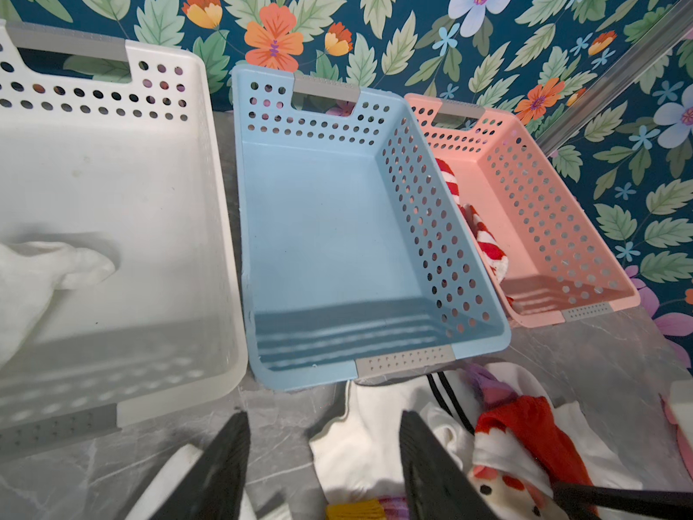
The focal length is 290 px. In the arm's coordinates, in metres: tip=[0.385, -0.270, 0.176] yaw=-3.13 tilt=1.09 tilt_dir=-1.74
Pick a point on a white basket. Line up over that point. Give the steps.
White basket: pixel (94, 170)
Spot straight below the gripper: (264, 451)
Gap right in the image ≈ -0.189 m
Gap up in the image ≈ 0.213 m
Image right, in the arm's axes = (cos(yaw), sin(yaw)) = (cos(-3.13), sin(-3.13)) = (-1.000, -0.012)
Image up, in the arm's axes = (-sin(yaw), cos(yaw)) = (0.012, -1.000)
Move = gap right * image right + gap up * image up = -0.189 * (-1.000, -0.012) + 0.213 * (0.012, -1.000) = (0.192, -0.211) m
Target = tip + move = (0.385, -0.270) + (0.192, -0.211) = (0.577, -0.481) m
Distance to move = sqrt(0.192^2 + (-0.211)^2) = 0.285 m
Lined up before moving (within 0.02 m)? 0.285 >= 0.02, so no
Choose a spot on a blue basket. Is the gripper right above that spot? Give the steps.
Blue basket: pixel (368, 284)
Spot straight below the gripper: (264, 451)
Gap right in the image ≈ 0.094 m
Gap up in the image ≈ 0.147 m
Image right, in the arm's axes = (cos(yaw), sin(yaw)) = (cos(-3.13), sin(-3.13)) = (-1.000, -0.012)
Image up, in the arm's axes = (-sin(yaw), cos(yaw)) = (0.012, -1.000)
Move = gap right * image right + gap up * image up = 0.094 * (-1.000, -0.012) + 0.147 * (0.012, -1.000) = (-0.092, -0.148) m
Target = tip + move = (0.385, -0.270) + (-0.092, -0.148) = (0.293, -0.418) m
Distance to move = sqrt((-0.092)^2 + (-0.148)^2) = 0.174 m
Lined up (within 0.02 m)? 0.174 >= 0.02, so no
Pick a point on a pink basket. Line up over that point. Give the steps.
Pink basket: pixel (567, 280)
Spot straight below the gripper: (264, 451)
Gap right in the image ≈ 0.369 m
Gap up in the image ≈ 0.181 m
Image right, in the arm's axes = (cos(yaw), sin(yaw)) = (cos(-3.13), sin(-3.13)) = (-1.000, -0.012)
Image up, in the arm's axes = (-sin(yaw), cos(yaw)) = (0.012, -1.000)
Move = gap right * image right + gap up * image up = 0.369 * (-1.000, -0.012) + 0.181 * (0.012, -1.000) = (-0.367, -0.185) m
Target = tip + move = (0.385, -0.270) + (-0.367, -0.185) = (0.018, -0.455) m
Distance to move = sqrt((-0.367)^2 + (-0.185)^2) = 0.411 m
Lined up before moving (within 0.02 m)? 0.411 >= 0.02, so no
